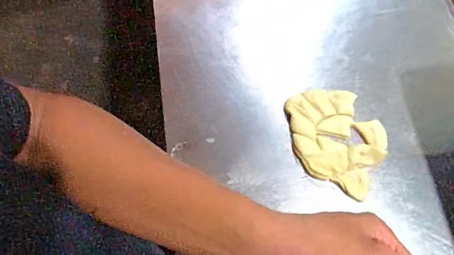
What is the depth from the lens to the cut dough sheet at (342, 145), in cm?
59.3
